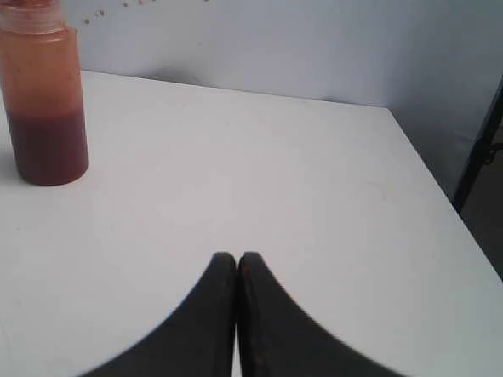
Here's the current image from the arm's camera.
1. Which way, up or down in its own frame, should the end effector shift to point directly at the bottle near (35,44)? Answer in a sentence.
It's up.
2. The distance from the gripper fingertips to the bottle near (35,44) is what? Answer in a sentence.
The fingertips are 32.7 centimeters from the bottle.
